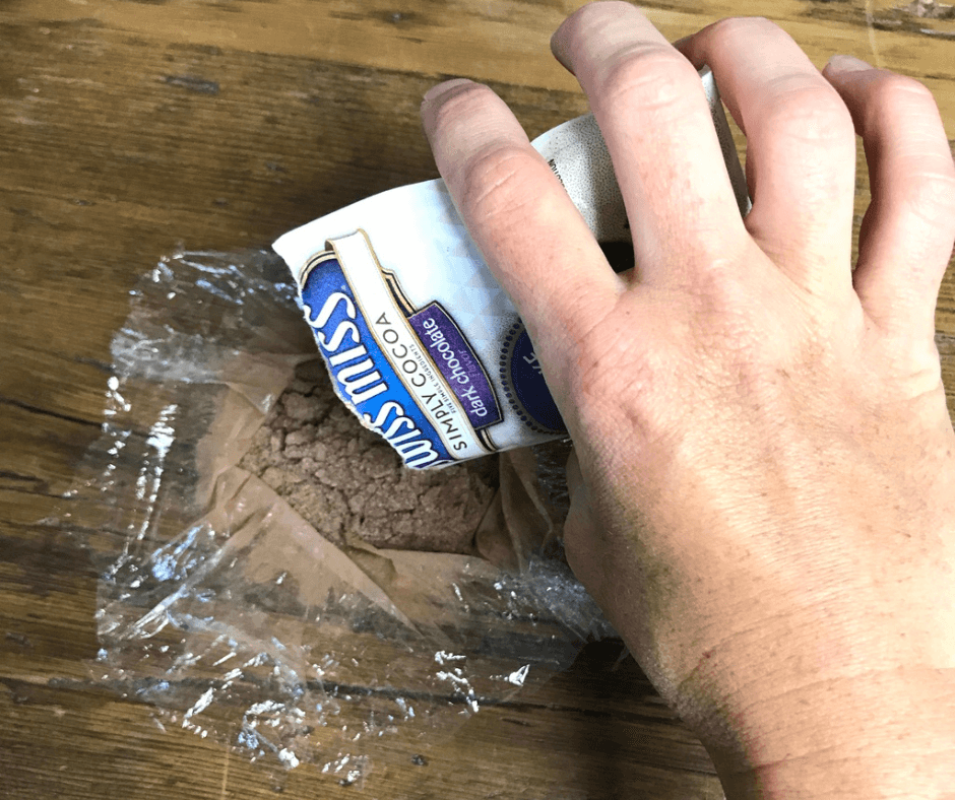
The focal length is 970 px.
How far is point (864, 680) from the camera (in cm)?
19.9
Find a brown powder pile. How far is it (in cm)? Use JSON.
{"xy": [364, 475], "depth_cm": 28.1}
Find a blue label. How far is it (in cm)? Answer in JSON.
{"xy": [365, 367], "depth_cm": 24.7}
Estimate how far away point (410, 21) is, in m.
0.29
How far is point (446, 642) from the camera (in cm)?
27.7
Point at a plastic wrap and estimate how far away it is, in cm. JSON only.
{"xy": [278, 577], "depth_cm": 27.9}
